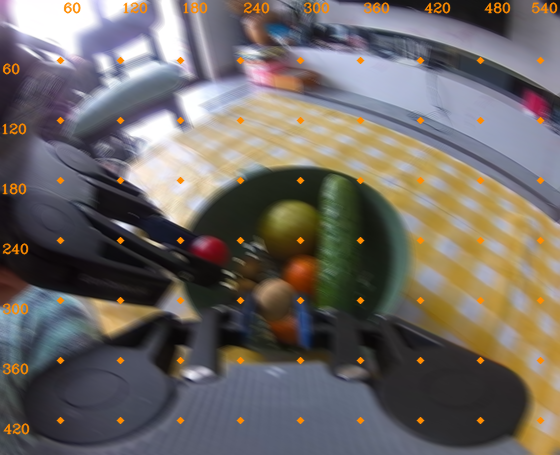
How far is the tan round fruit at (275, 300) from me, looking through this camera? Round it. About 13 cm.
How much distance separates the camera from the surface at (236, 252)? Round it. About 30 cm.
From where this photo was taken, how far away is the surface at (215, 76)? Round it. About 230 cm.
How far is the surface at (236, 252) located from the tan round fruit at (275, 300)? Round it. About 17 cm.
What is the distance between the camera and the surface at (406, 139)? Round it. About 44 cm.
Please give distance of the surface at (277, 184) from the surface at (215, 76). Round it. About 264 cm.
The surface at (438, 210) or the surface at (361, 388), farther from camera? The surface at (438, 210).
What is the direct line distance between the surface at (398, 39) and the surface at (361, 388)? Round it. About 199 cm.
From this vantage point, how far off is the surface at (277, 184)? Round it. About 28 cm.
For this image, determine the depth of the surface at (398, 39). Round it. About 125 cm.
